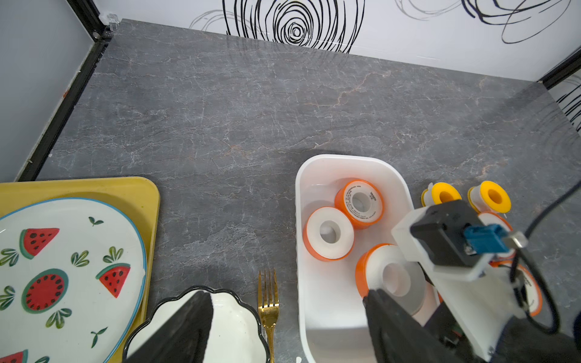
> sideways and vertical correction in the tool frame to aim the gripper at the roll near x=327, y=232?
Shift 5.8 cm right and 10.8 cm down.
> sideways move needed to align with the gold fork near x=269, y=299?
Just about 2.5 cm left.
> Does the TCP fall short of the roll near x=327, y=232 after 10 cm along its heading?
Yes.
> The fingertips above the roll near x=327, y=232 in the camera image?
No.
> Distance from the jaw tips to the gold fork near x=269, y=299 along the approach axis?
10.9 cm from the fingertips.
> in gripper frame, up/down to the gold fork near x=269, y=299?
Move 15.6 cm down.
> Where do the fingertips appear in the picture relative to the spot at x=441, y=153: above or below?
In the picture, the fingertips are below the spot at x=441, y=153.
